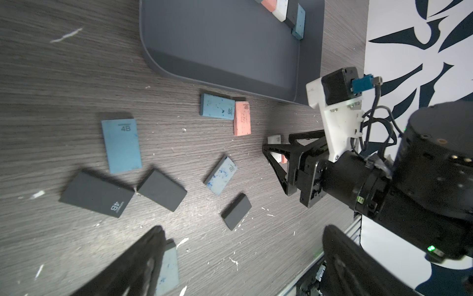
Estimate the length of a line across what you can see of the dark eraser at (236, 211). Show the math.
True size ~ 4.5 cm
Edge pixels: (225, 223), (248, 199)
Size in pixels = sqrt((248 - 225)**2 + (223 - 199)**2) = 33 px
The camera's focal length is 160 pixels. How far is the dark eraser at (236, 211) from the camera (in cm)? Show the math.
Depth = focal length * true size / size in pixels = 160 * 4.5 / 33 = 21.8 cm
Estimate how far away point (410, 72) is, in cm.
49.9
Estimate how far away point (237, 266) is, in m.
0.257
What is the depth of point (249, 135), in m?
0.252
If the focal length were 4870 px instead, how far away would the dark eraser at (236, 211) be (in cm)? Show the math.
Depth = focal length * true size / size in pixels = 4870 * 4.5 / 33 = 664.1 cm
